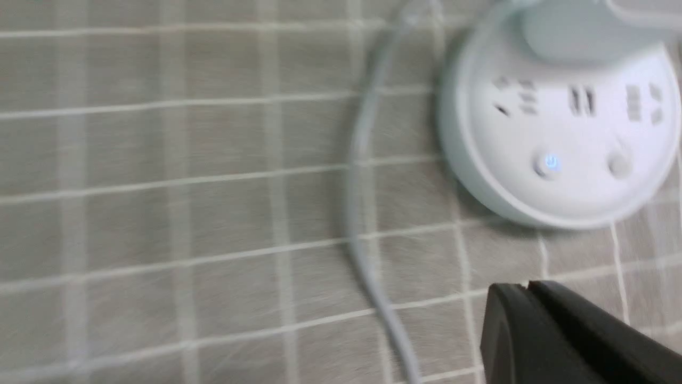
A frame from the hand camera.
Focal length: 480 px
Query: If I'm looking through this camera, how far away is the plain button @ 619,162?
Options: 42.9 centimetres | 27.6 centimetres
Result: 27.6 centimetres
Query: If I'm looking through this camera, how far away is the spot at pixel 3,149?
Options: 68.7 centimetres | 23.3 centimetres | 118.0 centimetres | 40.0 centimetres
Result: 23.3 centimetres
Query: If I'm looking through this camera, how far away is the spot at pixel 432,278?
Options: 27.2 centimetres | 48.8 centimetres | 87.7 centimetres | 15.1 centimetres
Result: 27.2 centimetres
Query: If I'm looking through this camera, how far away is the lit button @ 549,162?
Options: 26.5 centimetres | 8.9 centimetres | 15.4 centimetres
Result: 26.5 centimetres
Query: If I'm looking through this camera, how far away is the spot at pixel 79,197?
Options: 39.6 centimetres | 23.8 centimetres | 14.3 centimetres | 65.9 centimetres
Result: 23.8 centimetres
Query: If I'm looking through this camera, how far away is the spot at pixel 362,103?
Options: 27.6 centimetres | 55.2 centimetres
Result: 27.6 centimetres
